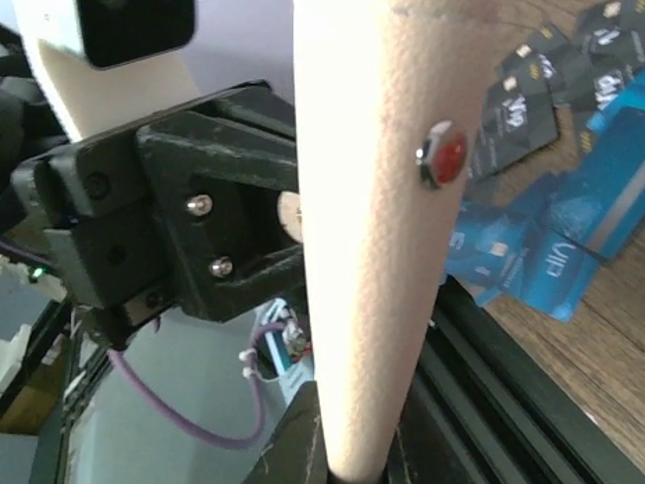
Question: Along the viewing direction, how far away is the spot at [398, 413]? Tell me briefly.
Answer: Measured from the camera, the spot at [398, 413] is 6.9 centimeters away.

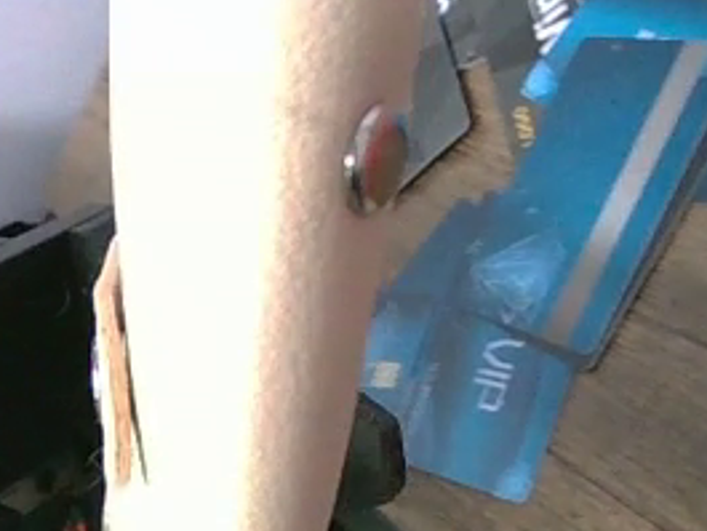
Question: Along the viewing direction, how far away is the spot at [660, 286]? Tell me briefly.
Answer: Measured from the camera, the spot at [660, 286] is 26.7 centimeters away.

